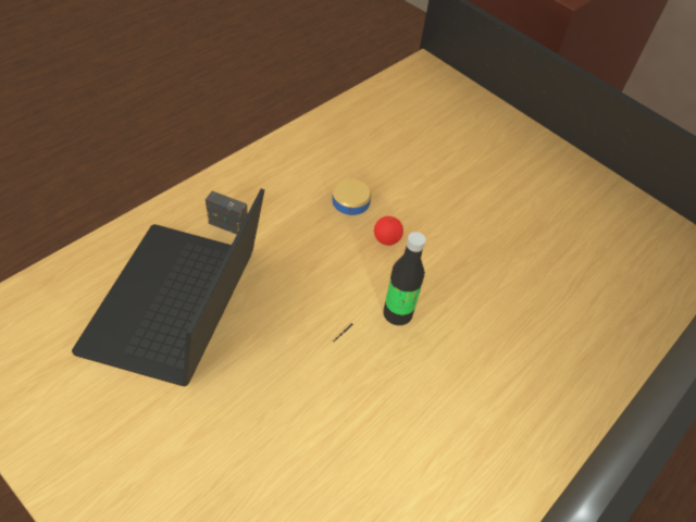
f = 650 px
Input: Report the depth value at the point at 109,315.
Output: 4.0 ft
Input: Say which is more distant from the camera: the bottle at 406,283 or the can at 351,197.
Output: The can
Input: How far off is the point at 228,222 from whoever took this picture?
Output: 4.4 ft
Input: Relative to the camera, is the point at 114,176 nearer than the laptop at 169,301? Return a boolean.
Output: False
